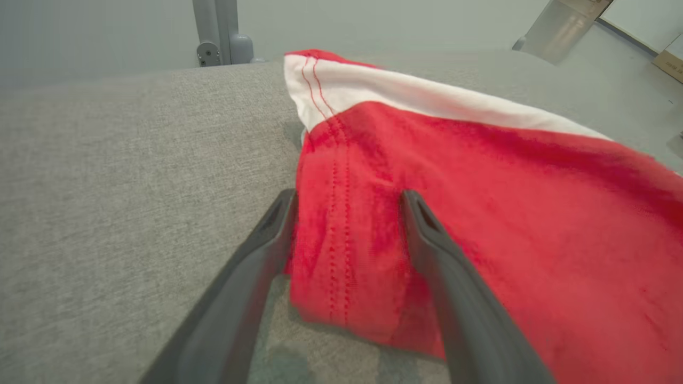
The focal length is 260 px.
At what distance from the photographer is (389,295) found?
9.5 cm

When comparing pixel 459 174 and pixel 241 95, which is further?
pixel 241 95

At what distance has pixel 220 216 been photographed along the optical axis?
122 mm

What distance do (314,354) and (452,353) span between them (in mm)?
56

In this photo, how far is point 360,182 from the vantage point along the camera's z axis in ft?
0.36

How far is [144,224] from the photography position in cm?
11.2

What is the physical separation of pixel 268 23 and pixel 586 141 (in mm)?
513

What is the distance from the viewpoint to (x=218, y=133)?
156 millimetres

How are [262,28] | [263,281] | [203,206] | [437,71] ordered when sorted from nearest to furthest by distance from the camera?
1. [263,281]
2. [203,206]
3. [437,71]
4. [262,28]

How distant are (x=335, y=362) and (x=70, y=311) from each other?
9.8 cm

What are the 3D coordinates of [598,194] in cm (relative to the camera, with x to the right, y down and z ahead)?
(14.9, 0.7, 14.6)

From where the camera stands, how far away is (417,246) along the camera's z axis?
0.09m

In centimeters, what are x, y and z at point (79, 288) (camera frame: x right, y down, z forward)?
(-9.8, 3.9, 9.3)

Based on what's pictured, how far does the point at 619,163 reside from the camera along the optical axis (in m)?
0.14

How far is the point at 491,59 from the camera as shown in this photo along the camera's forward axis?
35.8cm

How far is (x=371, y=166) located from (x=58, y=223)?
5.36 inches

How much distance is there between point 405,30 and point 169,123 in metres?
0.65

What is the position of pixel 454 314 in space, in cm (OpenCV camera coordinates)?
(2.8, 3.2, 6.3)

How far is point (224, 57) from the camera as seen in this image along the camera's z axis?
0.48 metres

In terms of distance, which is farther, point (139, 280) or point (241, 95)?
point (241, 95)

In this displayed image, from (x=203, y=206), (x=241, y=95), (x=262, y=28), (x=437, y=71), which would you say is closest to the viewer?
(x=203, y=206)

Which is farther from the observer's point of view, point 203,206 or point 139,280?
point 203,206

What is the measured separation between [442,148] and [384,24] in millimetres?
581
